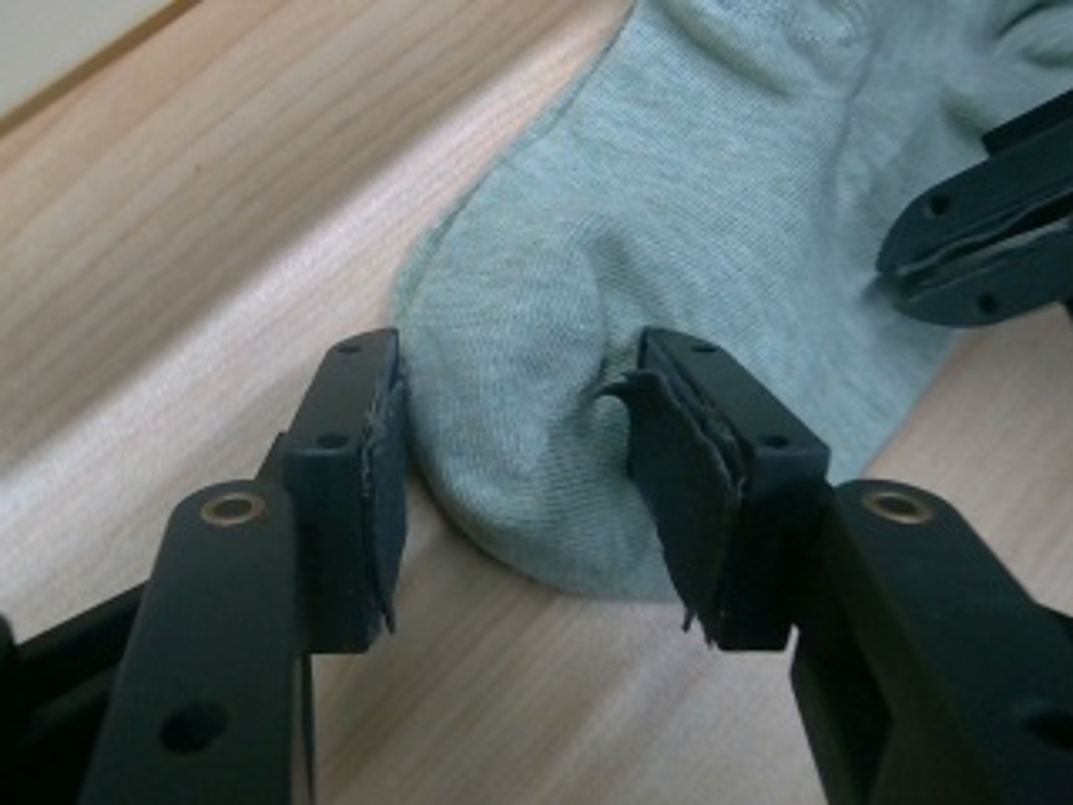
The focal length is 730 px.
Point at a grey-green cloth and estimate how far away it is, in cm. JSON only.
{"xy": [685, 209], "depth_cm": 10.6}
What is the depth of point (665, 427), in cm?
8.4
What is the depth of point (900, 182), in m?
0.12
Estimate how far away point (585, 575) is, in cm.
9.5
